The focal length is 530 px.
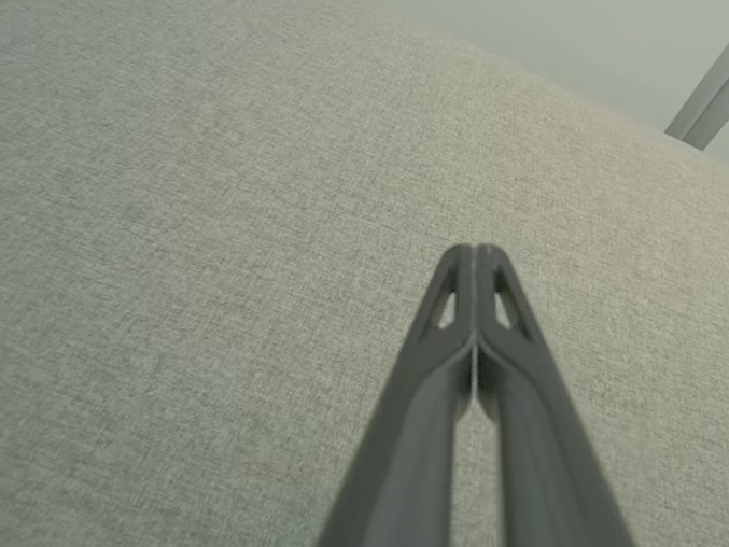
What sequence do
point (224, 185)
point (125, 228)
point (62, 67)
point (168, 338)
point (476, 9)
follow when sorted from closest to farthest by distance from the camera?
point (168, 338)
point (125, 228)
point (224, 185)
point (62, 67)
point (476, 9)

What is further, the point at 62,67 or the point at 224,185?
the point at 62,67

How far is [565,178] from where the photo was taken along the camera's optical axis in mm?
297

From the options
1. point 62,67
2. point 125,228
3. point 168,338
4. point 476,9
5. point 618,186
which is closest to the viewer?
point 168,338

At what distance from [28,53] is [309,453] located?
0.747 ft

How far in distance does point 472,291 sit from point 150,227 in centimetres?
15.6

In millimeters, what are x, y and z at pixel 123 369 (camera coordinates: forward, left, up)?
(176, 73, -29)

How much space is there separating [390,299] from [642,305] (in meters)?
0.129

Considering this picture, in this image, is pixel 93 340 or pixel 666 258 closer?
pixel 93 340

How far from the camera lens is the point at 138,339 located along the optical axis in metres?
0.182

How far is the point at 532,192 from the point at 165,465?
21.3 centimetres

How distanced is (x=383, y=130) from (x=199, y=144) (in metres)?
0.093

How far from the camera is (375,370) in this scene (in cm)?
19.1

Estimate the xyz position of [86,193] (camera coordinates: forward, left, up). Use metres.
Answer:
(0.211, 0.103, 0.031)

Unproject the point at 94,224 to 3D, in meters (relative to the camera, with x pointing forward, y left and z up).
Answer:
(0.203, 0.096, 0.018)

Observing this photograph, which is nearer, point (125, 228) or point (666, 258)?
point (125, 228)

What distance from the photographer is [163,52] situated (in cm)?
28.1

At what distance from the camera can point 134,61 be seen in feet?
0.888

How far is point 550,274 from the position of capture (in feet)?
0.780

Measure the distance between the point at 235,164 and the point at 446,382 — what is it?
18.8 centimetres

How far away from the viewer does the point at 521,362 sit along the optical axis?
7.2cm

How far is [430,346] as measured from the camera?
78 mm

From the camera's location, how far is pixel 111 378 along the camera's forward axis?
0.570 feet
